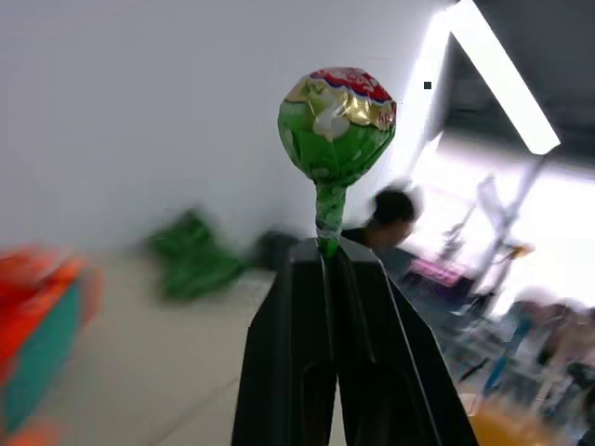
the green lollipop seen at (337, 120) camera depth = 3 in
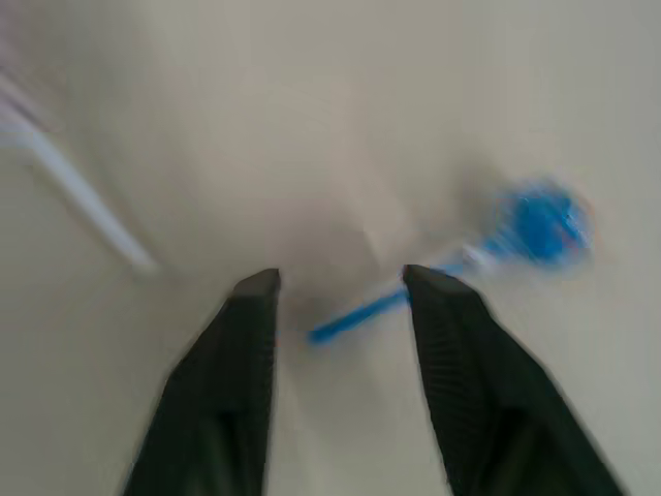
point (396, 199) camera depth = 5 in
